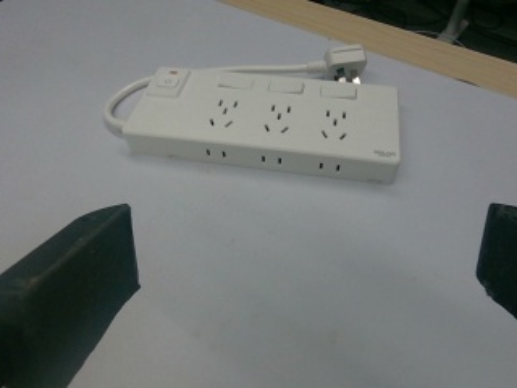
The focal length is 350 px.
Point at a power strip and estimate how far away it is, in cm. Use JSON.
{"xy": [302, 125], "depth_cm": 26.9}
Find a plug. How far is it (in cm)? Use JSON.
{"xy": [344, 59], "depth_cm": 30.5}
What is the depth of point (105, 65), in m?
0.37
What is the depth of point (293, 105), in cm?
28.2
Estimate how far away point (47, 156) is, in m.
0.29
